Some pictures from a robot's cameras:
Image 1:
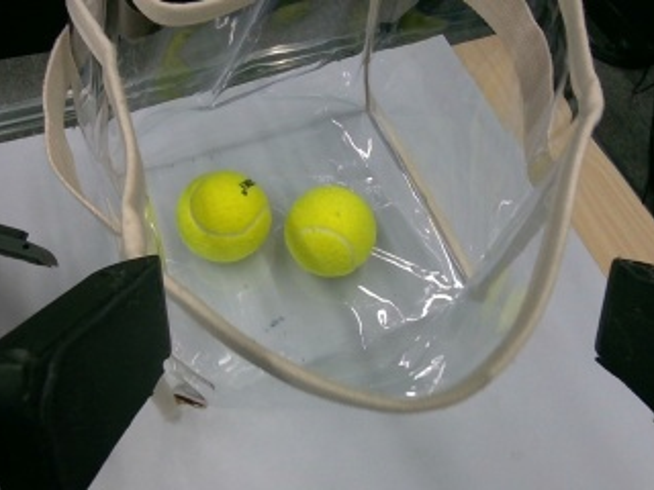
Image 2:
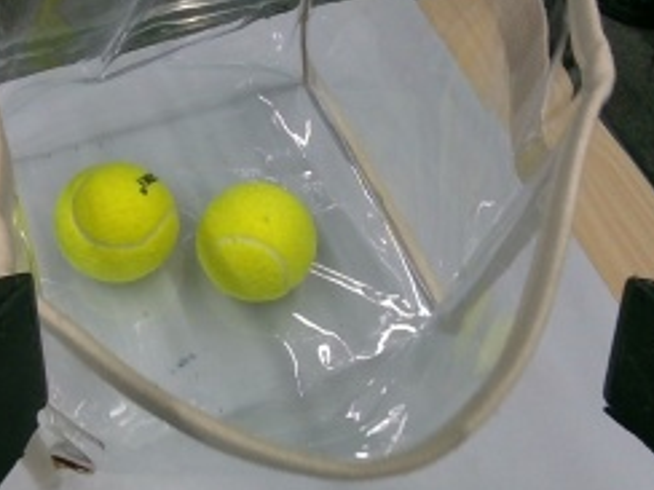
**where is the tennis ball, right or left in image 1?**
left

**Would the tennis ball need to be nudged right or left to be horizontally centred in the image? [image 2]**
right

